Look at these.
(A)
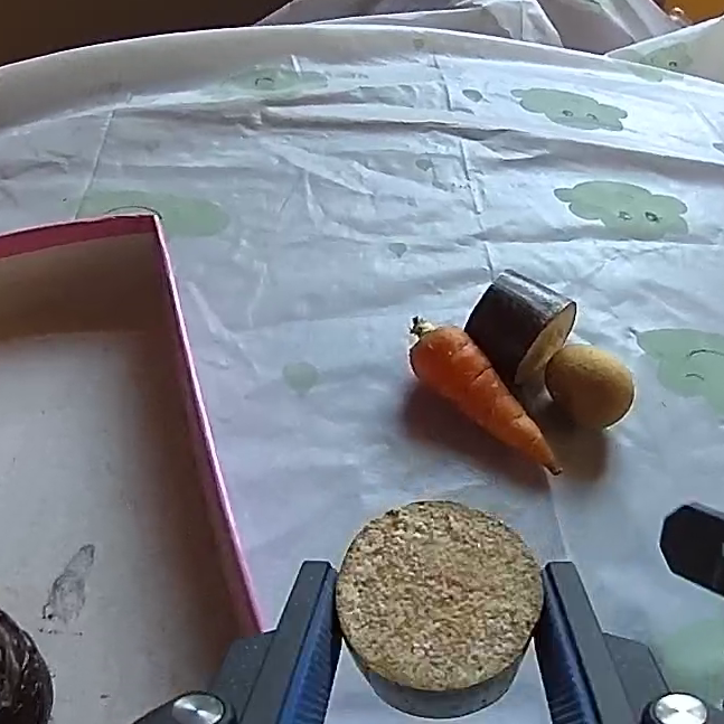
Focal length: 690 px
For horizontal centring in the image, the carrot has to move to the left.
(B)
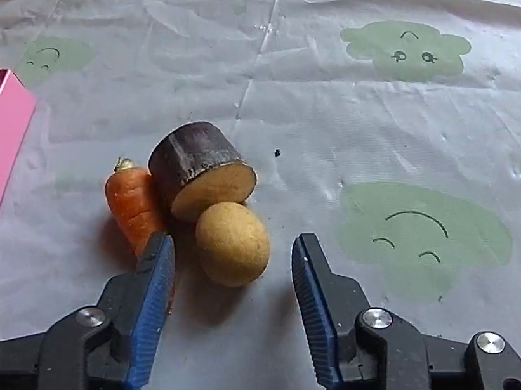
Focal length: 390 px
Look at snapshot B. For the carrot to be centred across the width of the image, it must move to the right.
